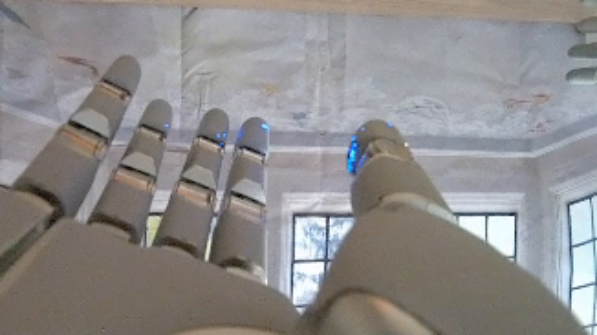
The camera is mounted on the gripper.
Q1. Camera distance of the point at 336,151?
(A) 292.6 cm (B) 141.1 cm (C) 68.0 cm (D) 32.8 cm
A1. C

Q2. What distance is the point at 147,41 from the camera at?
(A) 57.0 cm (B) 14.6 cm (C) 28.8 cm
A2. A

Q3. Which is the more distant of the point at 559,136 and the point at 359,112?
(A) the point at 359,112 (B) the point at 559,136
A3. B

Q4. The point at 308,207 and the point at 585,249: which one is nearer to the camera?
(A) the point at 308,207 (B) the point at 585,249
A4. A

